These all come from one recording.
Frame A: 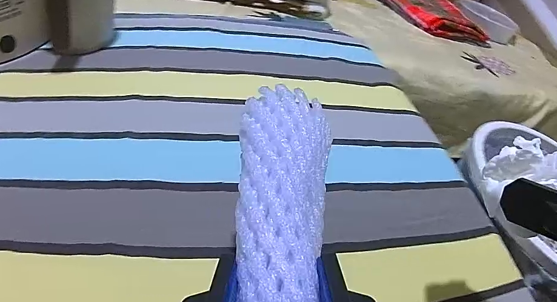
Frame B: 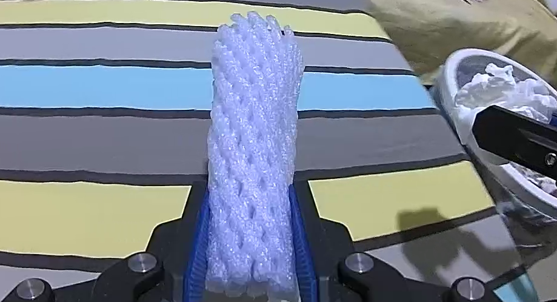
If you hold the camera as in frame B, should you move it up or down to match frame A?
Up
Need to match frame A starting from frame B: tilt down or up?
Up
